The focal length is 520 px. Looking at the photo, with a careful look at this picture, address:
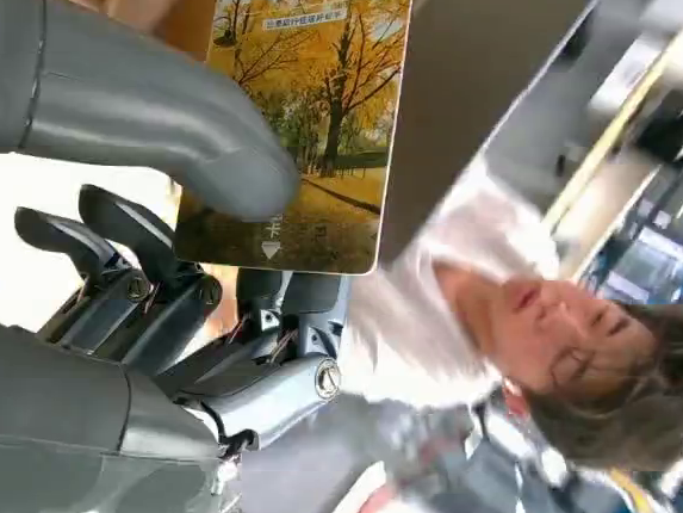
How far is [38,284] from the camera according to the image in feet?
1.360

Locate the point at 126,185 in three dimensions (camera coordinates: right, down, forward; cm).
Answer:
(-19.0, -6.3, 44.1)

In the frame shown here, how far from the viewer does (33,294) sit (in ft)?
1.364

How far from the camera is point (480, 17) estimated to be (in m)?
0.347

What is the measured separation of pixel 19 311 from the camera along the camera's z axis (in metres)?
0.413

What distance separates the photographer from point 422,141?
0.330 m

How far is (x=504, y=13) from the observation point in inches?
13.35

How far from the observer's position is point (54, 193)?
1.264ft

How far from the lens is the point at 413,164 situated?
0.327 meters

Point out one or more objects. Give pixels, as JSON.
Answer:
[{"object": "card", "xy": [310, 107]}]
